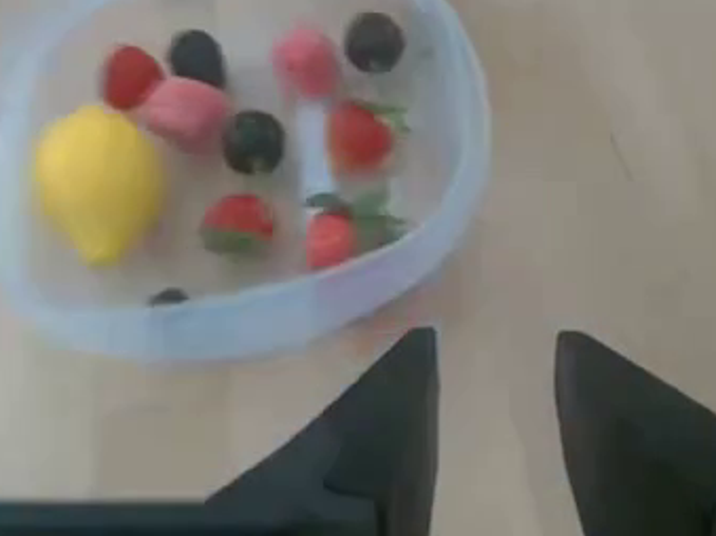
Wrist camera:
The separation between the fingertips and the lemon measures 19.0 cm.
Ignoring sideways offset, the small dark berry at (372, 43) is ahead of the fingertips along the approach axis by 19.8 cm.
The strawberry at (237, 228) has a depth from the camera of 24.4 cm.
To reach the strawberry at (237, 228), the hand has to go left.
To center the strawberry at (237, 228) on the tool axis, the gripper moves 8.3 cm left and 2.0 cm down.
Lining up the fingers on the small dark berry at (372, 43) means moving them 3.9 cm left and 4.0 cm up.
